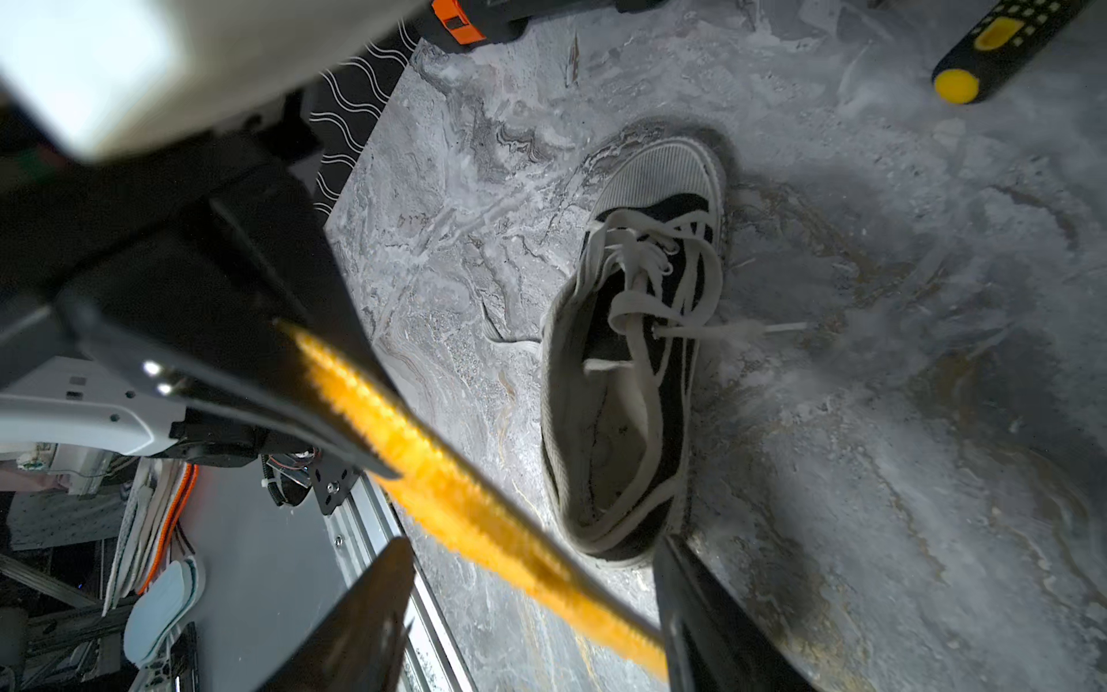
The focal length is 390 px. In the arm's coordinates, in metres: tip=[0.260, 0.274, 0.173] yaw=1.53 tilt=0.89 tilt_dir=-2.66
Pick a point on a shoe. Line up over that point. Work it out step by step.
Shoe: pixel (632, 311)
Where the gripper would land: (668, 507)
Gap right in the image ≈ 0.003 m
Gap up in the image ≈ 0.083 m
Image right, in the arm's axes = (cos(yaw), sin(yaw)) = (cos(1.53), sin(1.53)) = (0.041, 0.999)
Image up, in the arm's axes = (-sin(yaw), cos(yaw)) = (-0.999, 0.041)
Move = gap right · image right + gap up · image up = 0.003 · (0.041, 0.999) + 0.083 · (-0.999, 0.041) = (-0.083, 0.006) m
Target = tip + move = (0.260, 0.274) + (-0.083, 0.006) = (0.177, 0.280) m
Distance to move = √((-0.083)² + 0.006²) = 0.083 m
Already lined up (within 0.02 m)? 0.083 ≥ 0.02, so no
